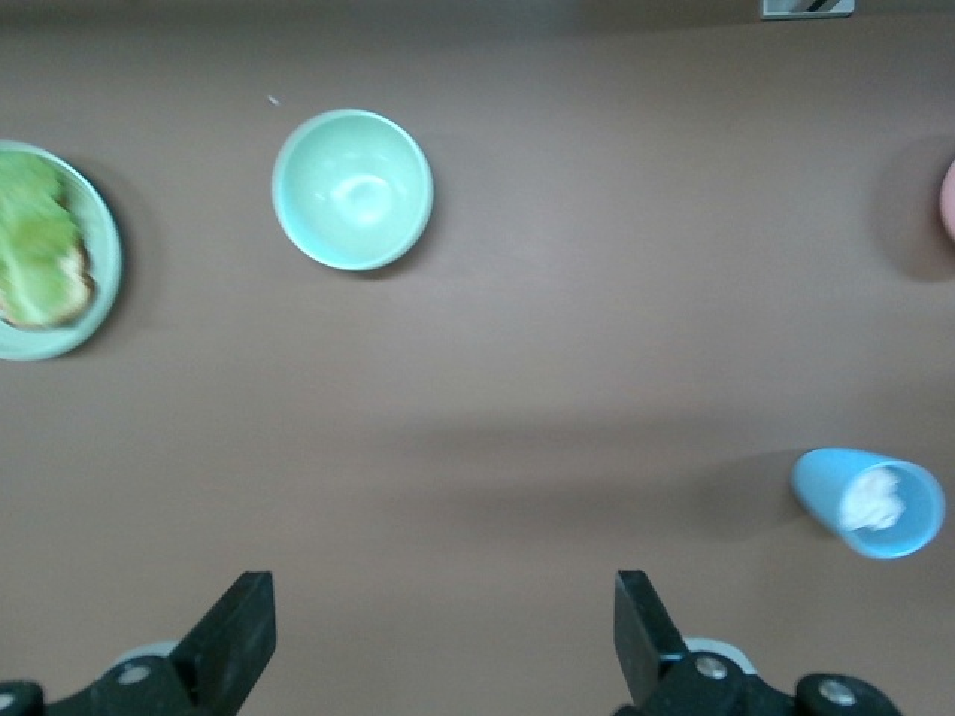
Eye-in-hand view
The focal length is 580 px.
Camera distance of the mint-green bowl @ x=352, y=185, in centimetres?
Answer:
53.6
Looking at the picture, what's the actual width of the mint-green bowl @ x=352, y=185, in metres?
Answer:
0.140
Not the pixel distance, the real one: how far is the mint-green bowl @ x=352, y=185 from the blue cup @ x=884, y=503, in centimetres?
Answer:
54.9
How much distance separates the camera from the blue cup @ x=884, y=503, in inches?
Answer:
19.4
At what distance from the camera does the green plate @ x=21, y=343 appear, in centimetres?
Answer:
55.7
